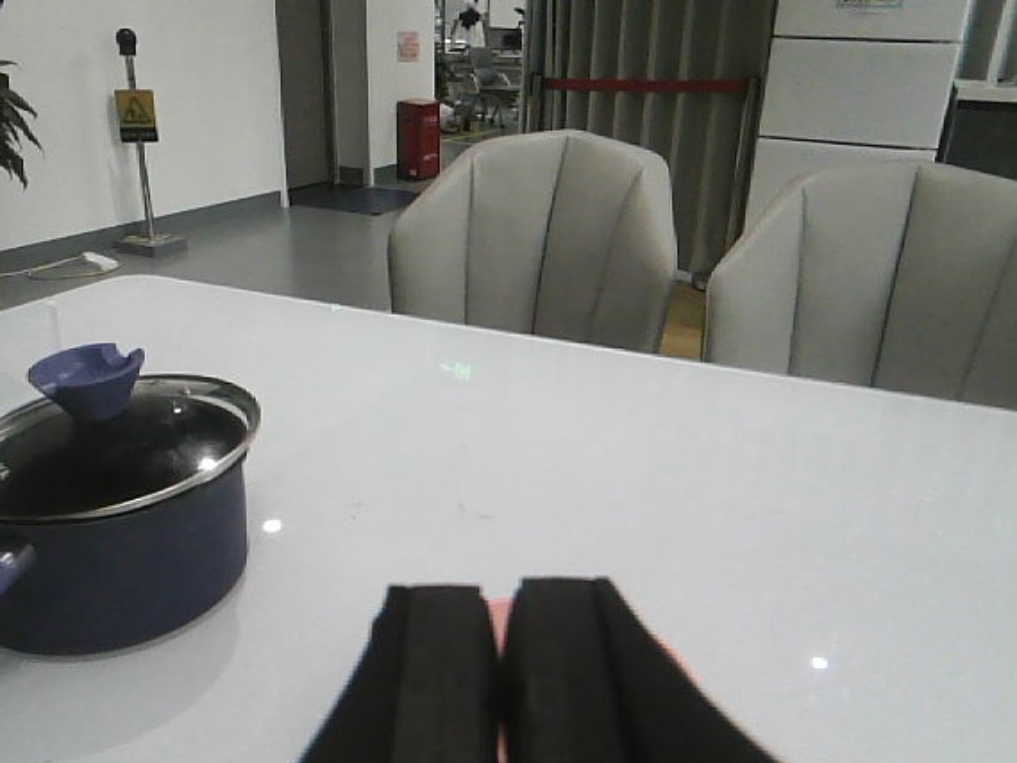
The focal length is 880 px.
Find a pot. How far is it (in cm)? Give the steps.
Position in the image: (88, 508)
Edge pixels: (69, 653), (99, 343)
Apparent size = sqrt((99 - 69)**2 + (653 - 343)**2) = 311 px
Physical size ~ 17.0 cm
Depth = focal length * physical size / apparent size = 880 * 17.0 / 311 = 48.1 cm
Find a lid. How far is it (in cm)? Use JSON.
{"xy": [42, 463], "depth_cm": 46.8}
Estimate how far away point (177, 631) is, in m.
0.49
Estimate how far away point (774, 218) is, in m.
1.26
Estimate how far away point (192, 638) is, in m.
0.49
